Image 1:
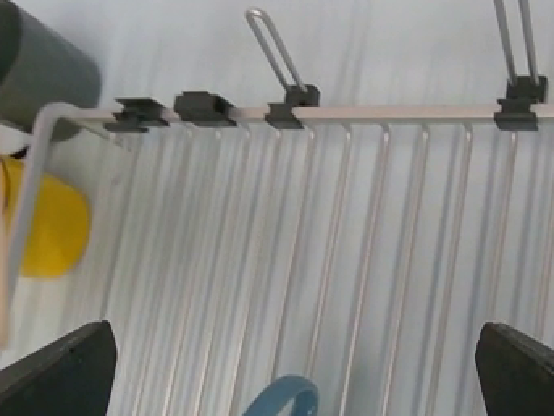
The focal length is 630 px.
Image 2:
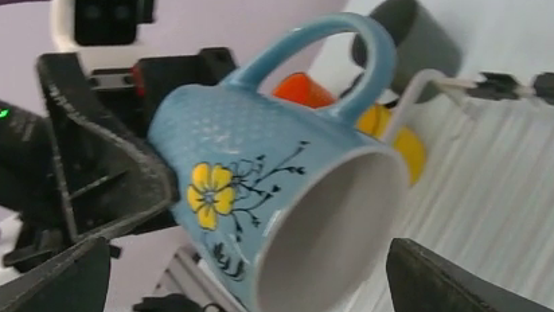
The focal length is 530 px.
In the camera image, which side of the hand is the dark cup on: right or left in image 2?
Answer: right
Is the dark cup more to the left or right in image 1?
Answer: left
